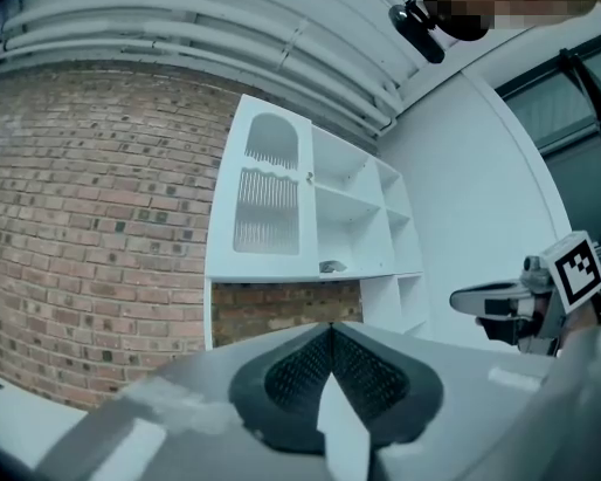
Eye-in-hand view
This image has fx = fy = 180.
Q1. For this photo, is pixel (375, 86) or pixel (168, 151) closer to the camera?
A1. pixel (168, 151)

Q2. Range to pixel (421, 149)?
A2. 1.085 m

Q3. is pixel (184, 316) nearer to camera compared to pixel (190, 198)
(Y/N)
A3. Y

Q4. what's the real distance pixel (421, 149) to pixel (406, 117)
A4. 0.406 m

